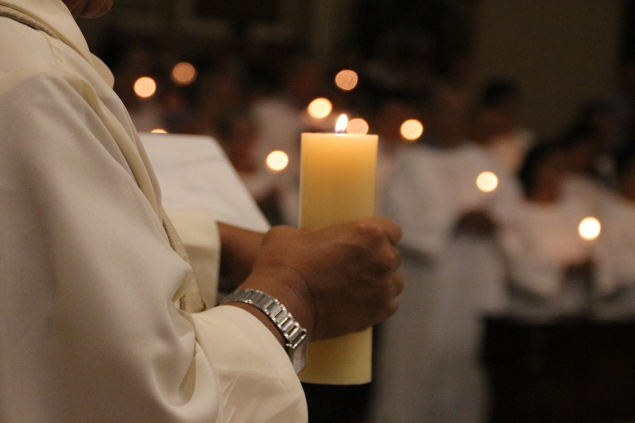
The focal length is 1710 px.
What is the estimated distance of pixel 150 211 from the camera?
1.46 meters

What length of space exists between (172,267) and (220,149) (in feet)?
5.43

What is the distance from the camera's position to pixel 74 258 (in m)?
1.31

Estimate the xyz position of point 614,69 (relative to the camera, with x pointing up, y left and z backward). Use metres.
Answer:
(1.42, -2.95, -16.94)

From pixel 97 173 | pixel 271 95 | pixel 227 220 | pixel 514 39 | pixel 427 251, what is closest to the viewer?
pixel 97 173

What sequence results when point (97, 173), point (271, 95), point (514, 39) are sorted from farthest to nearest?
point (514, 39) → point (271, 95) → point (97, 173)

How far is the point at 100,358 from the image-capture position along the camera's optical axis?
133 cm

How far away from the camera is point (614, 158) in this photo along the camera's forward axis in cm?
1086

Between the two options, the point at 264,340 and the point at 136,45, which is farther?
the point at 136,45

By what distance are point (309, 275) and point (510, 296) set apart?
7.37 meters

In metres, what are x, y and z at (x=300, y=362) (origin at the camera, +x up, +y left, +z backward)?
(-0.16, 0.02, -1.76)

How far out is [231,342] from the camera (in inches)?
62.5

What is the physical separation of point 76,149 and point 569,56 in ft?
51.0

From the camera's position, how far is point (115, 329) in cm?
133

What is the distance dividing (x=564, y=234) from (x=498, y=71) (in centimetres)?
652

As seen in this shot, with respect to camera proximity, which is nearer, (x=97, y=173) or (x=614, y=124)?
(x=97, y=173)

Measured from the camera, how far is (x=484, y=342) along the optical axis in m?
8.96

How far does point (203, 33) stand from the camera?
45.8 ft

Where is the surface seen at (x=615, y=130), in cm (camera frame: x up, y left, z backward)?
(61, -226, -1292)

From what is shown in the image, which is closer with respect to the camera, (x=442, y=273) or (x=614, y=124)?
(x=442, y=273)

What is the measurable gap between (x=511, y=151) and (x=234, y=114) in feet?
8.83

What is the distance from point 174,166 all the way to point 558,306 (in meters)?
6.71

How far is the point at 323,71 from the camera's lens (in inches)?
406
